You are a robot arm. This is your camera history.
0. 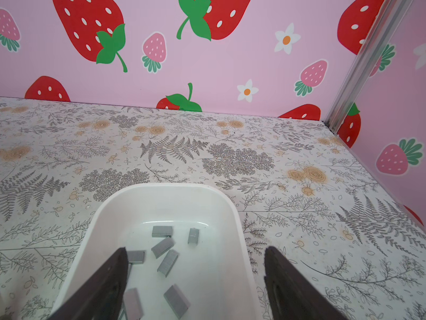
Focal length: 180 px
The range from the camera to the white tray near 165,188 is 231 mm.
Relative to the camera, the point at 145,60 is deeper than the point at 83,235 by 253 mm.
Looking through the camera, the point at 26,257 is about 206 mm away.
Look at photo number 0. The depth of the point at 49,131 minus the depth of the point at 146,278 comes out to 189 mm.
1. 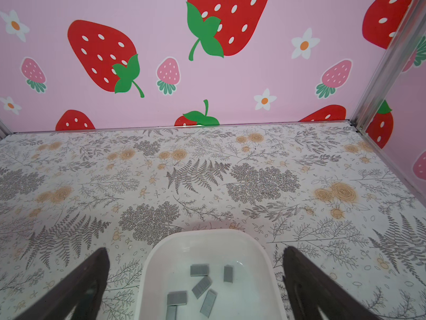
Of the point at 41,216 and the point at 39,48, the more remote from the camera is the point at 39,48.
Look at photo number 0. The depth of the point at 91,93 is 536 mm.
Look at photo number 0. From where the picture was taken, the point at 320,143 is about 473 mm away.
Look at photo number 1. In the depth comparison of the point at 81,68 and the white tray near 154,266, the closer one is the white tray near 154,266.
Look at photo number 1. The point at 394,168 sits 476 mm from the camera.
